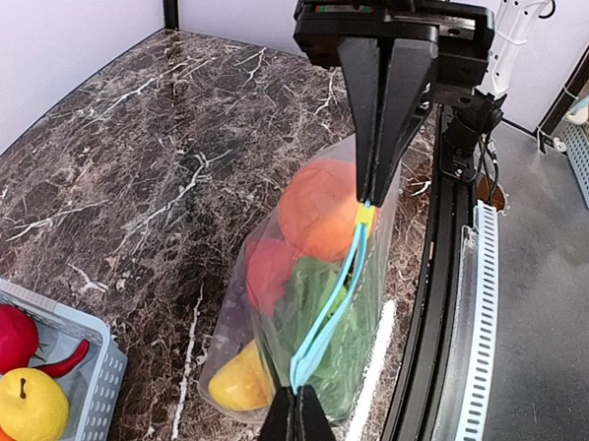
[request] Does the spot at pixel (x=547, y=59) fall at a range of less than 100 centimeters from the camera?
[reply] Yes.
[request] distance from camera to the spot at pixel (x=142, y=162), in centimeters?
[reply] Around 46.1 centimeters.
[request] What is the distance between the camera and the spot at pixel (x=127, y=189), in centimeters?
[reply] Around 43.1 centimeters.
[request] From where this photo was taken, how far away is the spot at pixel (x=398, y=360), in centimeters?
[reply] Around 34.4 centimeters.
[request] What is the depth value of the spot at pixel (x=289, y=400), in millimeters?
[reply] Around 82 millimeters.
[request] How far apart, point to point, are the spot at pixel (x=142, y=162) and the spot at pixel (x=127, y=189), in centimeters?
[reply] Around 5.2 centimeters.
